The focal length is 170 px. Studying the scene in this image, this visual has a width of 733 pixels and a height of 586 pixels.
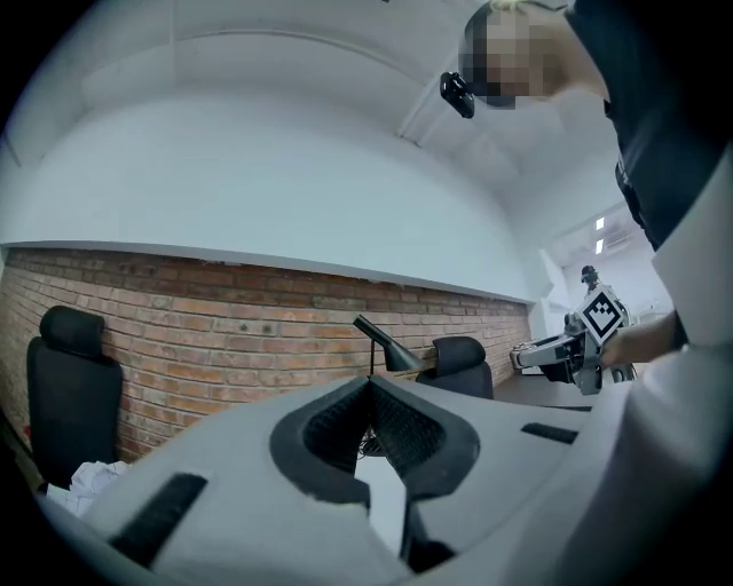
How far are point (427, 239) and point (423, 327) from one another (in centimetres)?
47.8

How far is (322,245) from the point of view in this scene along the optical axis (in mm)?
610

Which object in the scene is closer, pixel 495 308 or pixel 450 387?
pixel 450 387

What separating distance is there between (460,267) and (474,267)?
175mm

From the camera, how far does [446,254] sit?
0.926 m

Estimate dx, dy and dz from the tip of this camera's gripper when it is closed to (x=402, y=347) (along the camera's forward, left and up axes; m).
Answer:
(0.496, -0.123, -0.149)

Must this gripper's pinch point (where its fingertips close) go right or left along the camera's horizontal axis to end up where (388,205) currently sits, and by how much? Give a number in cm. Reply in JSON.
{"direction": "right", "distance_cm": 10.8}

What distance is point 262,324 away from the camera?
571 mm

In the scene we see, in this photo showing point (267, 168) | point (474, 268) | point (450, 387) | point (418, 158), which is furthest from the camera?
point (418, 158)

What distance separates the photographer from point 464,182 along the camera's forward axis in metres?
1.533

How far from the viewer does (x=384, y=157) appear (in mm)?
998

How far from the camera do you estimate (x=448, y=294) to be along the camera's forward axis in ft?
3.407

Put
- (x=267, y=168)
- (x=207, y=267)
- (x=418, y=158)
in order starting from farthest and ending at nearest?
(x=418, y=158) → (x=267, y=168) → (x=207, y=267)

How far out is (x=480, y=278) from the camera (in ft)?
3.383

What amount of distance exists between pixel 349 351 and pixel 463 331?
766 millimetres

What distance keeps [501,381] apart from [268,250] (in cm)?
170.8

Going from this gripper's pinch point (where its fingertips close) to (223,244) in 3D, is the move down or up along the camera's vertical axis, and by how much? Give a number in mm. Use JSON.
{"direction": "up", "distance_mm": 209}

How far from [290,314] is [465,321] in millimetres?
1045

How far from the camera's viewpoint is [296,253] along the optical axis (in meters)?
0.558

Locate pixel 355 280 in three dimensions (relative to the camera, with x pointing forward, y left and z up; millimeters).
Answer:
(783, 50, 51)

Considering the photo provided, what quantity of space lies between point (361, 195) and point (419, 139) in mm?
1246

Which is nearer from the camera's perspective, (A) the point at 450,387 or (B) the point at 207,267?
(B) the point at 207,267

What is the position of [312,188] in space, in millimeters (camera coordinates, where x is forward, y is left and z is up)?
(670, 238, 454)

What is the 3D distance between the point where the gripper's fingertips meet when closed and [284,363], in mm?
583

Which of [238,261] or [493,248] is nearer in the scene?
[238,261]

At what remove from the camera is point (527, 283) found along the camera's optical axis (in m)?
1.564

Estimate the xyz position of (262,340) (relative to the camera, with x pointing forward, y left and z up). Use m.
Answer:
(0.554, 0.372, -0.175)
